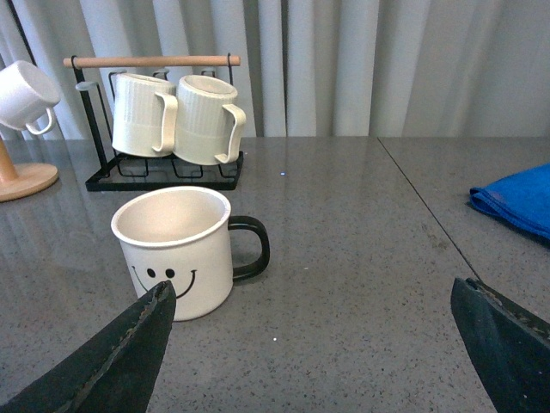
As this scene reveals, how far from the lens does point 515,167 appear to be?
1.885 ft

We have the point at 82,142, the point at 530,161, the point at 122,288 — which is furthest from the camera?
the point at 82,142

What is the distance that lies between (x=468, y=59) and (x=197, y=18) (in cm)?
53.3

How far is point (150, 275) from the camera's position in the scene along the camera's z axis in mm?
261

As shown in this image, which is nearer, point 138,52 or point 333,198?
point 333,198

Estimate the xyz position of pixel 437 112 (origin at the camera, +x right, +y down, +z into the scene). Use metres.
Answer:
(0.350, -0.212, 0.732)

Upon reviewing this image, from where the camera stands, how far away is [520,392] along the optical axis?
0.250 ft

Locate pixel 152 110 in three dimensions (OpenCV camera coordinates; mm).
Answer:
(-160, -130, 444)

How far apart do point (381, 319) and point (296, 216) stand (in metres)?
0.188

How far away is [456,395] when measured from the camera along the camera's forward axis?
0.233 metres

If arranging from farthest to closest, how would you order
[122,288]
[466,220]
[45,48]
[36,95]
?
[45,48], [36,95], [466,220], [122,288]

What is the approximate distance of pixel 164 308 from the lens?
9.2 centimetres

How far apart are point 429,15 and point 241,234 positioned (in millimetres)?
549

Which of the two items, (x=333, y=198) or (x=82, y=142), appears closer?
(x=333, y=198)

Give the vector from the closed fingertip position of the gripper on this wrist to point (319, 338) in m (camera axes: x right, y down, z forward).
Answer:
(0.028, 0.081, 0.176)

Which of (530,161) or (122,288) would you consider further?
(530,161)

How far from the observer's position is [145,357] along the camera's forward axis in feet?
0.268

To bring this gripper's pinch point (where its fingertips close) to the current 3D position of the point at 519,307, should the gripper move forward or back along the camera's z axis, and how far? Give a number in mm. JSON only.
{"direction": "back", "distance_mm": 18}

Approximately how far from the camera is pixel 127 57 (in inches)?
19.15

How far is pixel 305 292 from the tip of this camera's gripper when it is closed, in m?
0.230

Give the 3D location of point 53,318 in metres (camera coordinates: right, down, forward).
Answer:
(-0.194, 0.095, 0.296)

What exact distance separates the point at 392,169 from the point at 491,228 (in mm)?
196

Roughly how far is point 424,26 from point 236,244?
1.814 feet

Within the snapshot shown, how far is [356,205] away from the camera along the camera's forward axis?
469 mm

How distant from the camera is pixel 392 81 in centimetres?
68.4

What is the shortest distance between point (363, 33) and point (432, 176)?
296 mm

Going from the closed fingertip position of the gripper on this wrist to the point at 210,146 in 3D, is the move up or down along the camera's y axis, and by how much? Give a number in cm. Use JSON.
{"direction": "up", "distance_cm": 10.8}
